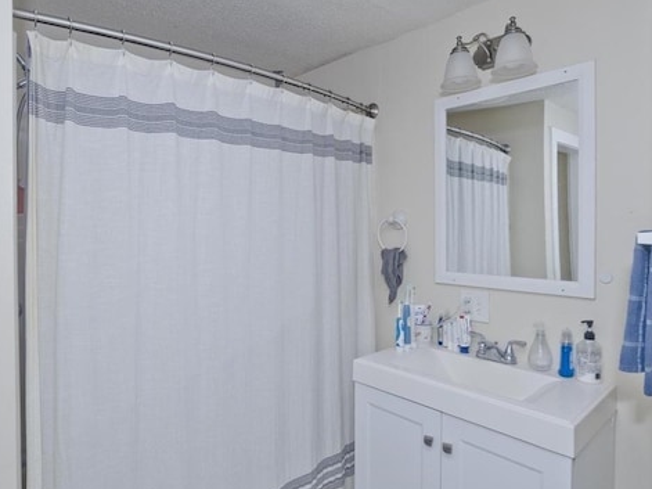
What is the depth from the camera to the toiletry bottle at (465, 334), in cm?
180.1
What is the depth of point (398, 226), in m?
2.149
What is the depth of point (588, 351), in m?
1.465
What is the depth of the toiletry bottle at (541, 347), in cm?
158.7
